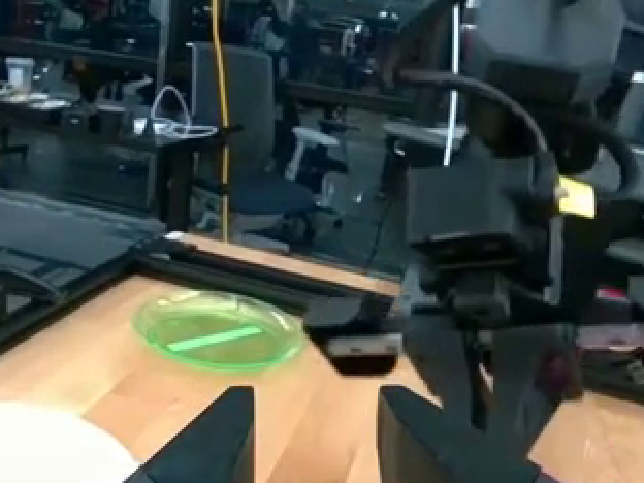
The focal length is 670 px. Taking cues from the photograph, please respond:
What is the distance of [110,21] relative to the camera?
3.512 metres

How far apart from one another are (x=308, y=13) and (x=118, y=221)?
1464 mm

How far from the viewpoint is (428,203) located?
28.7cm

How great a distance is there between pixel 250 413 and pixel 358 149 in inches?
134.27

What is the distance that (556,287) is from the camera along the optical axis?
30.4 centimetres

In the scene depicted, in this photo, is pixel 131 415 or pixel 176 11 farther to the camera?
pixel 176 11

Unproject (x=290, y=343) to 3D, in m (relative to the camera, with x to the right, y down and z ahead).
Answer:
(-0.031, 0.096, 0.621)

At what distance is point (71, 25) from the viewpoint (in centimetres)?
351.5

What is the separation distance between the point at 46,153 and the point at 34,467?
350.0cm

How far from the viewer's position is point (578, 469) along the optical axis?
20.13 inches

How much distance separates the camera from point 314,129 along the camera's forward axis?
11.384 ft

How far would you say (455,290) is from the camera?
1.002 ft

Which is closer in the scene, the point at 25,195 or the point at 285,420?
the point at 285,420

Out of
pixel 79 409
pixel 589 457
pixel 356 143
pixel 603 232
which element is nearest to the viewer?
pixel 79 409

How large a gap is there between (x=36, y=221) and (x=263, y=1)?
1.647 meters

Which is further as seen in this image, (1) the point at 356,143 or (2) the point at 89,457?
(1) the point at 356,143

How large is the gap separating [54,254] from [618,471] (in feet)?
9.679

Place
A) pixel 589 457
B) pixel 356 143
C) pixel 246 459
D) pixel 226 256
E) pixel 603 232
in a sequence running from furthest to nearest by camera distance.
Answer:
1. pixel 356 143
2. pixel 603 232
3. pixel 226 256
4. pixel 589 457
5. pixel 246 459

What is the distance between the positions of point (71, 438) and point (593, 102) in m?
0.339

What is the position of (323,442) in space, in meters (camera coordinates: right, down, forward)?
(0.000, 0.146, 0.478)

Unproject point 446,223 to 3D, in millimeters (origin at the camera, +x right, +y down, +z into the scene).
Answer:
(50, -7, 280)

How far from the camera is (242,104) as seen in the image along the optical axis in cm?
294.7

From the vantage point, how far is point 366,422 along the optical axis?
1.699ft
